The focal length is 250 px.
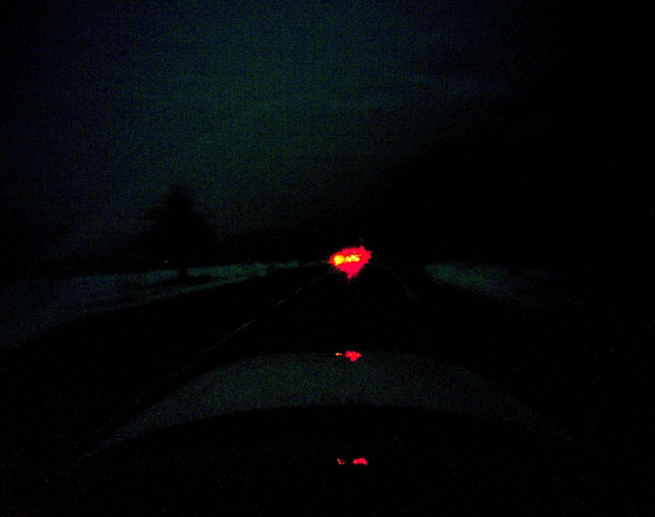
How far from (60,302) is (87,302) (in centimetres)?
77

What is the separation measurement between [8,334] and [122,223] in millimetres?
4260

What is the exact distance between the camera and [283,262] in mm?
34327

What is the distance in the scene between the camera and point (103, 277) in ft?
25.0

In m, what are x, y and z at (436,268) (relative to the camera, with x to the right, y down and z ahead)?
(10.24, 1.14, 23.99)

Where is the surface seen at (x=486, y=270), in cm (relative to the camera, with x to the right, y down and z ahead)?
(1024, 91, 1631)

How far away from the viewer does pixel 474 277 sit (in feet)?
46.2

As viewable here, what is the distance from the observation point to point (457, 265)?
78.3 feet

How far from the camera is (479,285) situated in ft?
41.0

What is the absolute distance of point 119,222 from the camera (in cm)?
780

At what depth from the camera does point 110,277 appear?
7.72 meters

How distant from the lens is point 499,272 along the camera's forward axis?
555 inches

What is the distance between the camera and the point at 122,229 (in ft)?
25.9

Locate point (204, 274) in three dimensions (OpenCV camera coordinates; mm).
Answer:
(-10658, 1421, 20500)
